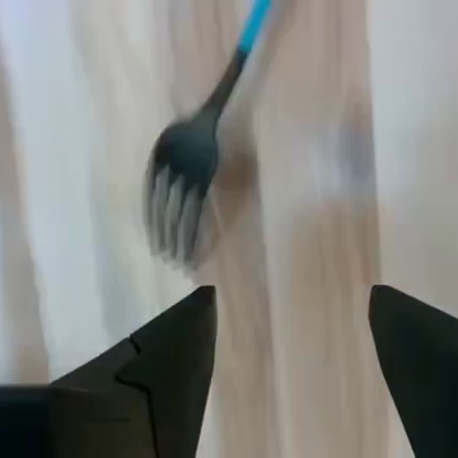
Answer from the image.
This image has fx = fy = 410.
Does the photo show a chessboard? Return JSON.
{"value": false}
vertical offset, wrist-cam image, gripper line to the fork at 185,172
(Unit: inches) A rough figure will do. Return JSON. Positive means up.
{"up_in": 1}
